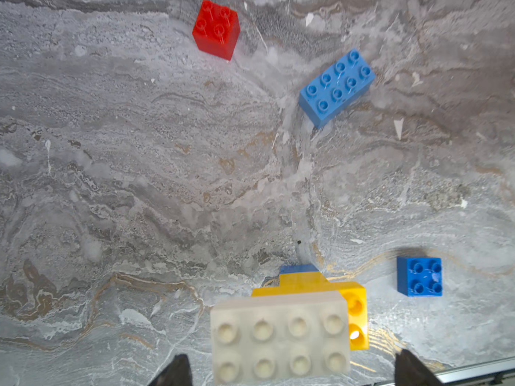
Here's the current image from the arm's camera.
Query: Should you shift left or right to be lined up with the small dark blue square brick at <418, 271>?
Result: right
Query: Advance the TCP 20 cm along its approach direction: would it remain short of the small dark blue square brick at <418, 271>?
Result: no
